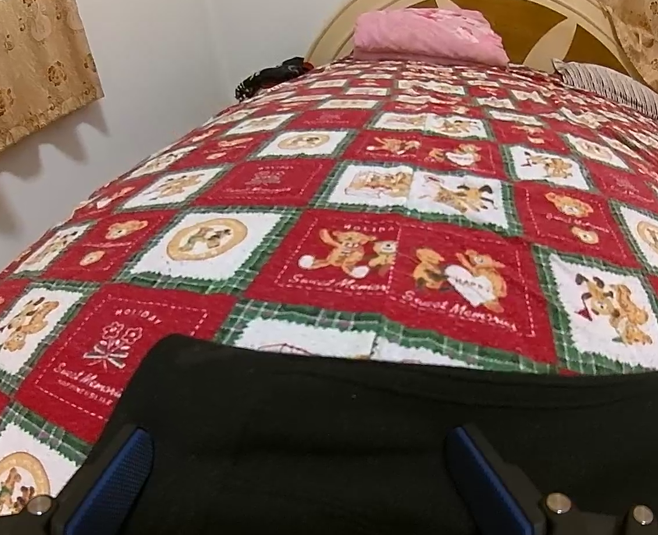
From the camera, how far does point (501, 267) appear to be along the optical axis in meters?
0.181

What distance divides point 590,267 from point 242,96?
5.051 ft

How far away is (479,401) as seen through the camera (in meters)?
0.110

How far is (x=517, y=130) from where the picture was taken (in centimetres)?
36.6

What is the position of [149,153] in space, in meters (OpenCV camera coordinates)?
(-0.736, -0.512, 1.325)

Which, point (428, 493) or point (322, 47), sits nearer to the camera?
point (428, 493)

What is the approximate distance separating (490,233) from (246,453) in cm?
18.6

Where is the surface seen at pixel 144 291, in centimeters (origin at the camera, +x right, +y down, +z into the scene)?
(-10.5, 1.1, 18.5)

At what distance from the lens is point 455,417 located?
106 mm

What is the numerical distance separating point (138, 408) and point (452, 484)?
111 millimetres

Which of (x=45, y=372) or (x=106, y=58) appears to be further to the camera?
(x=106, y=58)

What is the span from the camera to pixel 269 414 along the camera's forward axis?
0.107m

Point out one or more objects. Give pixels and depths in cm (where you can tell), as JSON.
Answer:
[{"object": "striped pillow", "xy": [615, 87]}, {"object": "folded pink cloth", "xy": [429, 37], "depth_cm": 104.8}, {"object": "round headboard", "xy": [528, 5]}]

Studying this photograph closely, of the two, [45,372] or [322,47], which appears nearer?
[45,372]

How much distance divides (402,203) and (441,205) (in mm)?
27

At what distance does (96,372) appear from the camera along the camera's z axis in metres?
0.139

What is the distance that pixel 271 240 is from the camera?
215mm

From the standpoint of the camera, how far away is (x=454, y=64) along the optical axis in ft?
3.457
